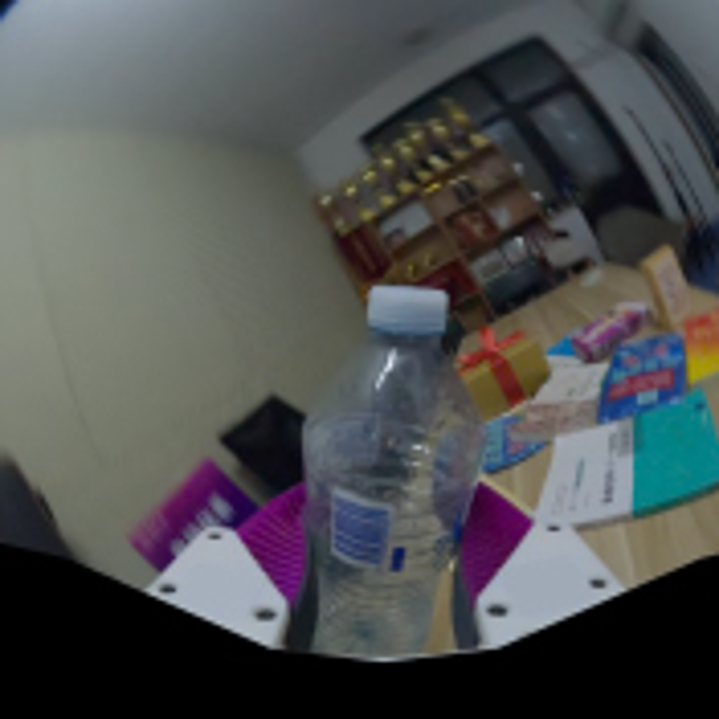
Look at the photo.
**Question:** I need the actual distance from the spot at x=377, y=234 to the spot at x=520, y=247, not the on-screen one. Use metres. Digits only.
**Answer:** 1.34

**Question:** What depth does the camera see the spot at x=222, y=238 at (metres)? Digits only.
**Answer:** 2.17

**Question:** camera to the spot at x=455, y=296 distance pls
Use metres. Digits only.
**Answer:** 3.15

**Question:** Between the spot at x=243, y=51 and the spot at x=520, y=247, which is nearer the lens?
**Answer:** spot at x=243, y=51

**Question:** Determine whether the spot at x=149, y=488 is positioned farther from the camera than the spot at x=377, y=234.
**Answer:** no

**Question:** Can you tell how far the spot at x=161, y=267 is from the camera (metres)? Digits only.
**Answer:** 1.71

